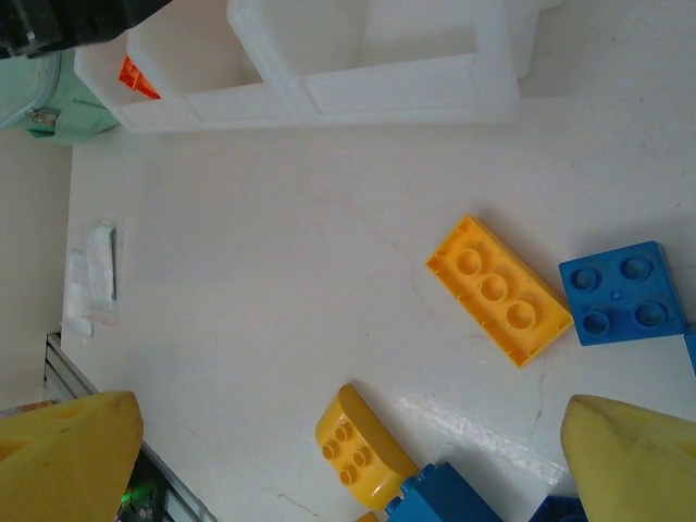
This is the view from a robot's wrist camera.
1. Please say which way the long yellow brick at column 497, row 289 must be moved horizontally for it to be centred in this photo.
left
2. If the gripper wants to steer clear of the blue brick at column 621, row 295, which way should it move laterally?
left
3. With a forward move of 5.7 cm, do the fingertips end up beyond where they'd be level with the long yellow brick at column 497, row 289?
nope
